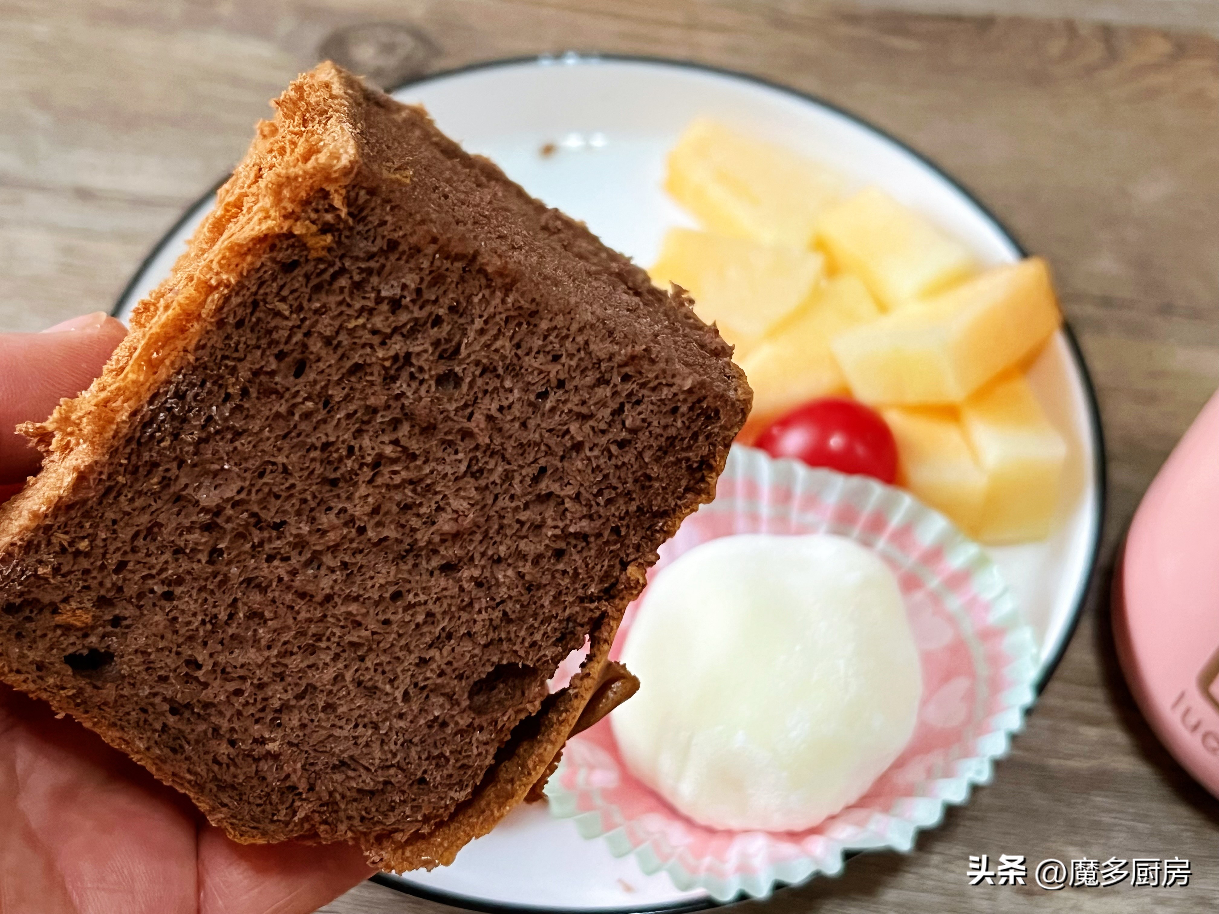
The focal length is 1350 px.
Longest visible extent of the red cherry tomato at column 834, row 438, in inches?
~1.0 in
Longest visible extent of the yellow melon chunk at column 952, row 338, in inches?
~1.7 in
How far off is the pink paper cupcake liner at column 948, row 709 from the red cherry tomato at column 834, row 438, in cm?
~5.5 cm
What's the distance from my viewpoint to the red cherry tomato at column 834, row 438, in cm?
~25.7 cm
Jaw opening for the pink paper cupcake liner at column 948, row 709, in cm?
~8.0 cm
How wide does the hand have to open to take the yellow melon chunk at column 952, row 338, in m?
~0.020 m
